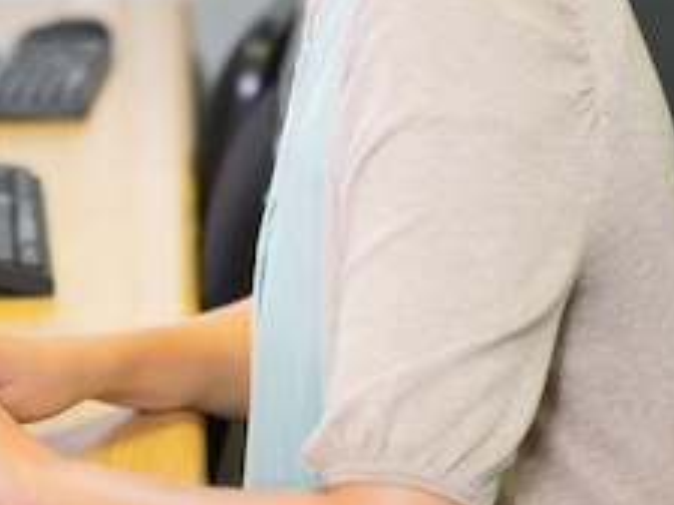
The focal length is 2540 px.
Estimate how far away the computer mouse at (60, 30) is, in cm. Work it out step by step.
Edges: (19, 37), (111, 37)
Physical span ≈ 12.0 cm
Span in the image = 111 − 19 = 92 px
Distance from the camera = focal length × physical span ÷ span in the image = 2540 × 12.0 ÷ 92 = 331.3 cm
